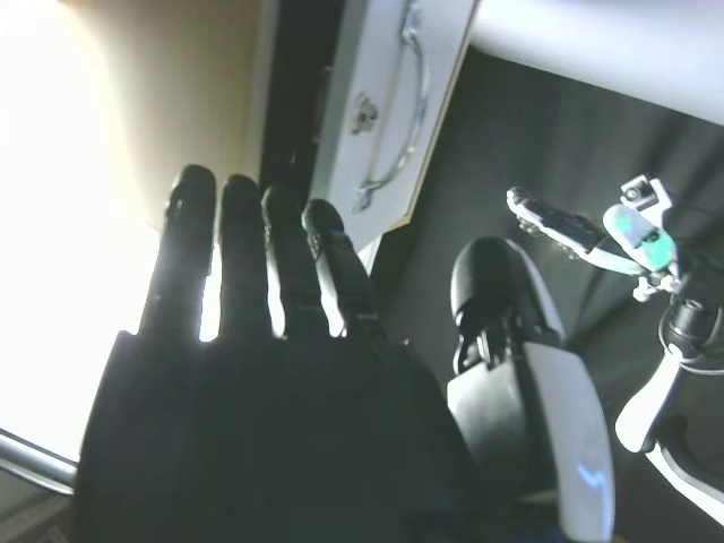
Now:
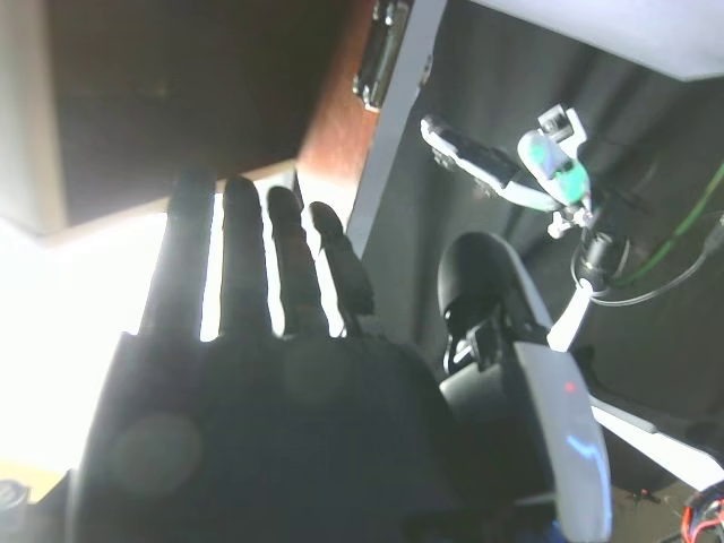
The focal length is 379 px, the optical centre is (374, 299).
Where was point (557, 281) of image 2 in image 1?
[640, 345]
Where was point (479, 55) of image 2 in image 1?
[562, 126]
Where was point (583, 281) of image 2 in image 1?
[672, 346]
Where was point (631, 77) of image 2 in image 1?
[720, 144]
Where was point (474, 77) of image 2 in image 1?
[557, 145]
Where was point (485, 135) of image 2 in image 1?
[566, 198]
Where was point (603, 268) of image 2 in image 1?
[693, 335]
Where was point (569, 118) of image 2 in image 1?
[653, 187]
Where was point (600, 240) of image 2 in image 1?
[689, 306]
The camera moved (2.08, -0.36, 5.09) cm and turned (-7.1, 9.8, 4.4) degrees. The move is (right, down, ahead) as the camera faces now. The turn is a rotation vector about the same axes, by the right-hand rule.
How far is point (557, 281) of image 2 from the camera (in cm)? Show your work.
Same point in image 1: (640, 345)
Lens distortion: small
Corrected for the turn = (640, 345) rotated by (7.1, -9.8, -4.4) degrees = (553, 279)
Shift in x = 553 - 557 = -4 px, too small to triangulate
Depth by eye ≈ 93.5 cm
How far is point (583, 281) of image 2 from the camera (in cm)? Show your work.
Same point in image 1: (672, 346)
Lens distortion: too large to triangulate
Depth by eye ≈ 57.4 cm
